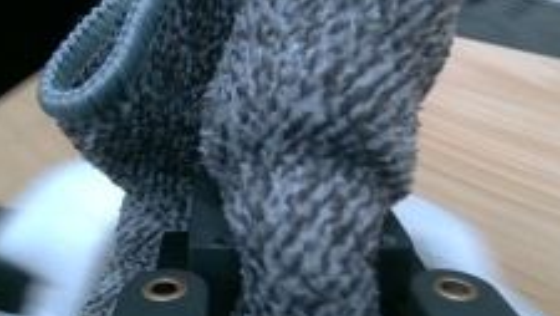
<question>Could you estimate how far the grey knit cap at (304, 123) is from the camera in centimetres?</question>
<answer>About 7.3 cm from the camera.</answer>
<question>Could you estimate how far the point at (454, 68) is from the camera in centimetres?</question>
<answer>About 41.8 cm from the camera.</answer>
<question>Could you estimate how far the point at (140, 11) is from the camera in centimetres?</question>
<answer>About 8.8 cm from the camera.</answer>
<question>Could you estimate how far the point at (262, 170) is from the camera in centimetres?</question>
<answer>About 7.5 cm from the camera.</answer>
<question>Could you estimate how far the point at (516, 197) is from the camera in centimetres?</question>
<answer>About 32.1 cm from the camera.</answer>
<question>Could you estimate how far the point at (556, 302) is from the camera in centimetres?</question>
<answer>About 27.3 cm from the camera.</answer>
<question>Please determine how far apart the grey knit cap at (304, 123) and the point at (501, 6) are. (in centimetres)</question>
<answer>About 171.9 cm.</answer>
